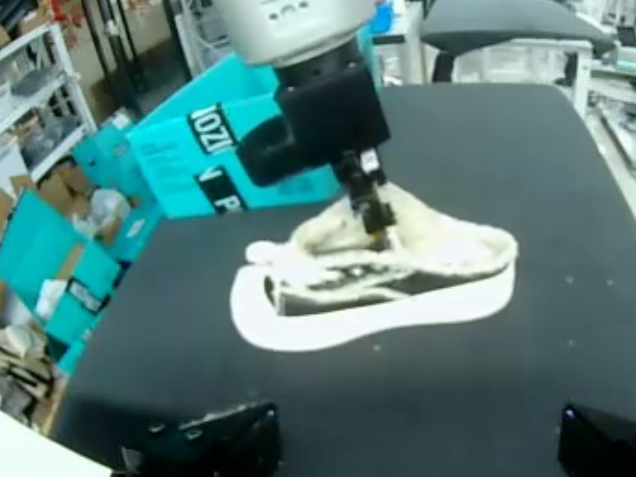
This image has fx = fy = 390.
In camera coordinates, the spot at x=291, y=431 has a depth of 29.1 cm.
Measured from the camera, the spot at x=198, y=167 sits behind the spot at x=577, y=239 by 16.4 cm.
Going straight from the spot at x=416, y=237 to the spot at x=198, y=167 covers 32.8 cm.
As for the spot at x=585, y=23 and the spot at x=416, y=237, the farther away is the spot at x=585, y=23.
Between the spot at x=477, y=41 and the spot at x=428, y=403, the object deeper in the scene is the spot at x=477, y=41.
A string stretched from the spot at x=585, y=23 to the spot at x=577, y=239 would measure 141.4 cm.
